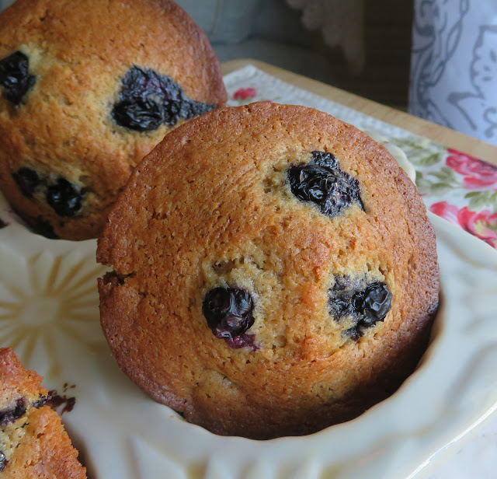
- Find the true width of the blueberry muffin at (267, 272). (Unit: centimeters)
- Maybe 7.9 cm.
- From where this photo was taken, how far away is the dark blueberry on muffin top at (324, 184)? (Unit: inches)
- Maybe 7.9 in.
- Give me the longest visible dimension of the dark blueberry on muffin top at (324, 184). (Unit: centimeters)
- Approximately 1.9 cm.
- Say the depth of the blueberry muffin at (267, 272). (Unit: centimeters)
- It's roughly 19.8 cm from the lens.
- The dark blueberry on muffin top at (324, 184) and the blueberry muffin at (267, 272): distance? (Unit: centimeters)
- That's roughly 2.4 cm.
